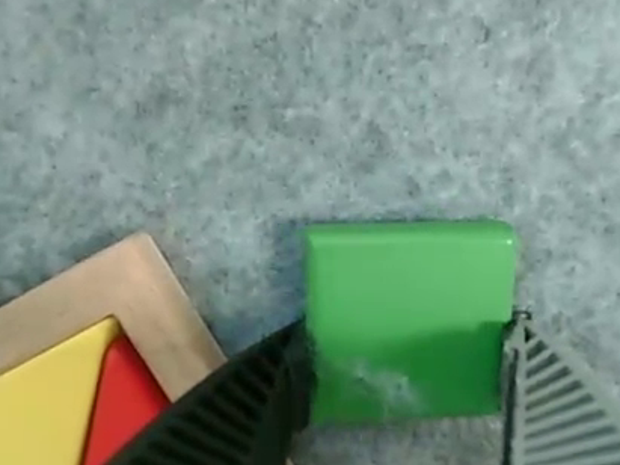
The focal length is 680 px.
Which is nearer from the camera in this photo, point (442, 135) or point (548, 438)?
point (548, 438)

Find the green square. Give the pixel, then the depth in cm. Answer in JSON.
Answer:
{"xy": [408, 313], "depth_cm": 11.3}

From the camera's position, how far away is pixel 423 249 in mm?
110

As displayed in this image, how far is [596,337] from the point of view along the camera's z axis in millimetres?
121

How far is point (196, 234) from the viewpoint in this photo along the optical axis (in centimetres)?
12.6

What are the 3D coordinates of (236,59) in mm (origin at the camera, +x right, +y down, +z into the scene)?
(-13, -30, 118)

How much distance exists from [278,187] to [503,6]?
0.049 meters

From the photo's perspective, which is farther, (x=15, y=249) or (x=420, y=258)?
(x=15, y=249)

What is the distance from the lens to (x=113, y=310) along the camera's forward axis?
4.79 inches

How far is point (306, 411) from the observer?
118 millimetres

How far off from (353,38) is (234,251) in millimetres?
43

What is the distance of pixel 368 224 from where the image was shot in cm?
11.7

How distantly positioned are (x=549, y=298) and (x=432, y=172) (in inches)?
1.24

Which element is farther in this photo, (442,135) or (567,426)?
(442,135)

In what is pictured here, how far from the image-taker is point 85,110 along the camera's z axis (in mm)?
124

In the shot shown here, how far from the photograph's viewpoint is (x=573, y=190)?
4.57 inches

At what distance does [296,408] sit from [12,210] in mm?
63

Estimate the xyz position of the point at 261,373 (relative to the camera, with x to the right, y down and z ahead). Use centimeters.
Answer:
(-0.8, 2.3, 11.3)
